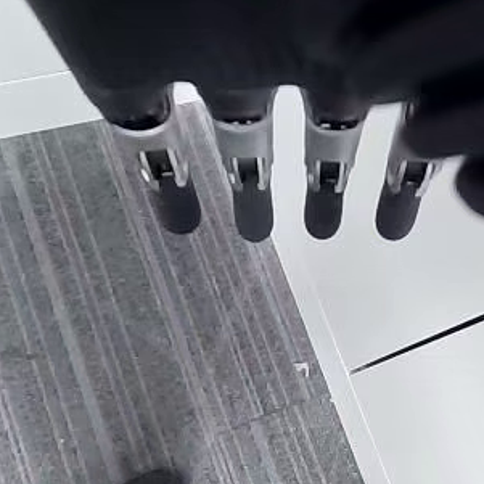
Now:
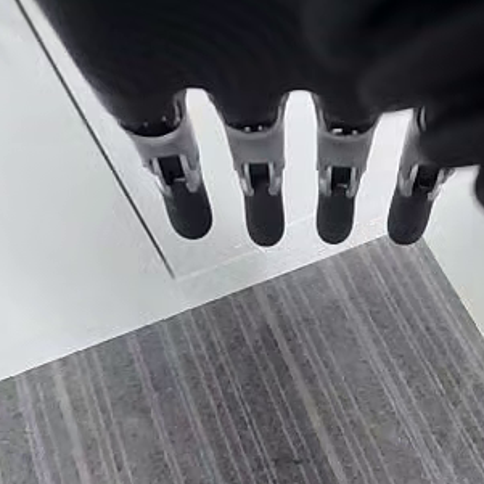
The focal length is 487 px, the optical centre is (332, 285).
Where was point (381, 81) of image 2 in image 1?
on the gripper
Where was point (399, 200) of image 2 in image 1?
moved
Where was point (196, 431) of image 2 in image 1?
out of view
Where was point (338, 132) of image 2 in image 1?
on the gripper
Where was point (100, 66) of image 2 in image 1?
on the gripper
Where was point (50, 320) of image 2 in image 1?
out of view
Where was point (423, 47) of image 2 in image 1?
on the gripper
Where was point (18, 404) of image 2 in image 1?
out of view
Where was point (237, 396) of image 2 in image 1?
out of view
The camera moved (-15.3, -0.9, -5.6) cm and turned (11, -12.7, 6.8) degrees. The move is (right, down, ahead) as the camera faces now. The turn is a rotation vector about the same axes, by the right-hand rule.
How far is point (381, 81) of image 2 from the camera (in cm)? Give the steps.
Same point in image 1: it moves with the camera, so can't triangulate
Depth by eye: about 7.5 cm
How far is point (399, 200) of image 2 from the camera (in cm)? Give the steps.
Same point in image 1: it moved, so can't triangulate
Depth by eye: about 17.1 cm
